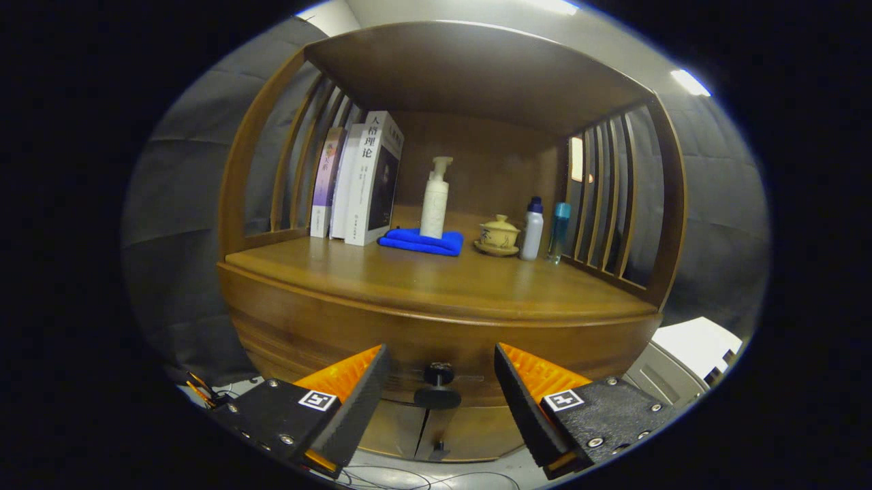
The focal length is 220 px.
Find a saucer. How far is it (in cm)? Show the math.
Position in the image: (488, 249)
Edge pixels: (475, 245), (516, 253)
Size in the image = sqrt((516 - 475)^2 + (253 - 245)^2) = 42 px
Actual size ≈ 8.0 cm
Depth = focal length * actual size / size in the image = 220 * 8.0 / 42 = 41.9 cm
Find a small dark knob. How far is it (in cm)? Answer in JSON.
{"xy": [440, 373], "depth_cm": 15.4}
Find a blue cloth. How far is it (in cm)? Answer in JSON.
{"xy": [400, 239], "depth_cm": 37.2}
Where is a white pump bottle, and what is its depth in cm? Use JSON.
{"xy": [437, 186], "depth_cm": 38.9}
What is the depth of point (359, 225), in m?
0.34
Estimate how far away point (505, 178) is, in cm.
48.7
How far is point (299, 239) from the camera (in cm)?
32.4
